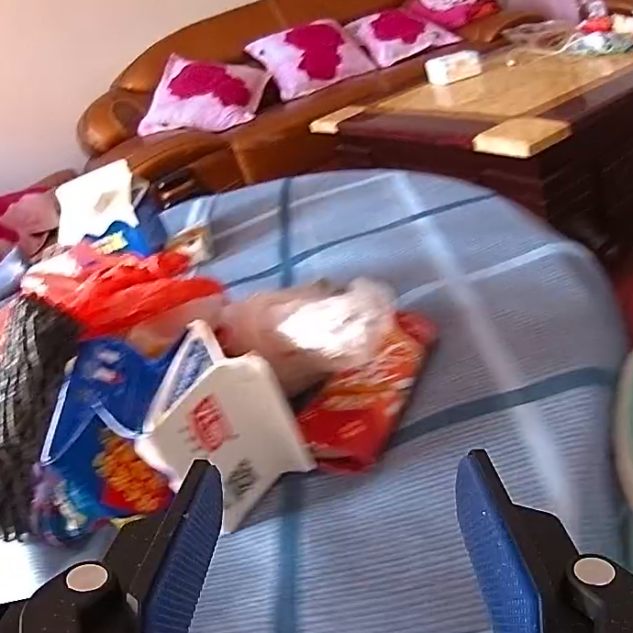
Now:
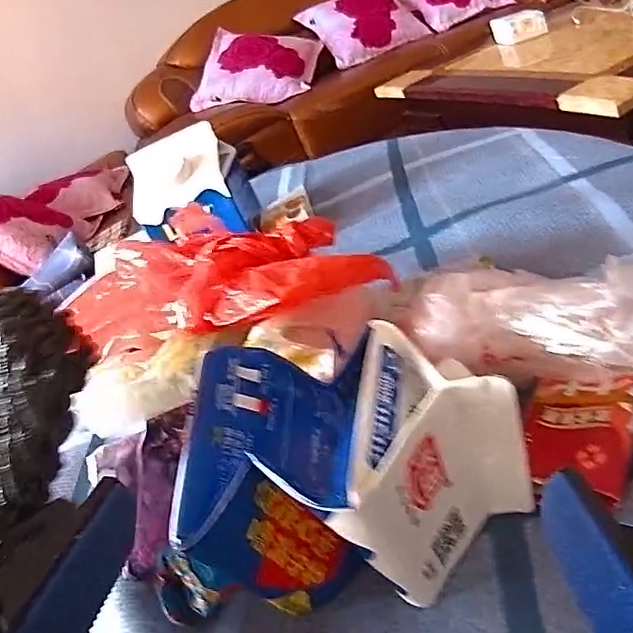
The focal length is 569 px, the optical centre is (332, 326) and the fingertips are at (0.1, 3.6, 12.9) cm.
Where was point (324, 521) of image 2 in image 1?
[134, 447]
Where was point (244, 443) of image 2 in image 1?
[97, 401]
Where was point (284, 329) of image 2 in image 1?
[151, 331]
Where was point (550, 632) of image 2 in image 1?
[306, 554]
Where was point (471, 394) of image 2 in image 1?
[240, 371]
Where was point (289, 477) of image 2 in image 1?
[125, 423]
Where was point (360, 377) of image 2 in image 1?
[173, 359]
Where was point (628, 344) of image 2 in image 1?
[358, 341]
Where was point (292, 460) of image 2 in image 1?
[133, 414]
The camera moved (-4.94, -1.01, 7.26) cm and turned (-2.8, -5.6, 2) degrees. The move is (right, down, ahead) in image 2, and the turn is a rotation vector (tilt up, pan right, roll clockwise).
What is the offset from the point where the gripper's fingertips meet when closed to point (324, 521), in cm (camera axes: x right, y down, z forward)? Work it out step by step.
Same point in image 1: (134, 447)
Lens distortion: too large to triangulate
Estimated depth ≈ 12.9 cm
Right of the camera ≈ -0.2 cm
Down from the camera ≈ 4.6 cm
Offset = (right, down, depth) - fingertips = (-0.2, 4.6, 12.9) - (0.1, 3.6, 12.9) = (-0.3, 1.0, 0.0) cm
Would closing now pinch that exact spot? yes
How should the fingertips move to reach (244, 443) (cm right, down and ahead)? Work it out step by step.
Same point in image 1: (97, 401)
Lens distortion: too large to triangulate
Estimated depth ≈ 15.4 cm
Right of the camera = (x - centre x) · depth / focal length = (244 - 332) · 15.4 / 569 = -2.4 cm
Down from the camera = (y - centre y) · depth / focal length = (443 - 326) · 15.4 / 569 = 3.2 cm
Offset = (right, down, depth) - fingertips = (-2.4, 3.2, 15.4) - (0.1, 3.6, 12.9) = (-2.5, -0.4, 2.5) cm
Would closing now pinch that exact spot? no
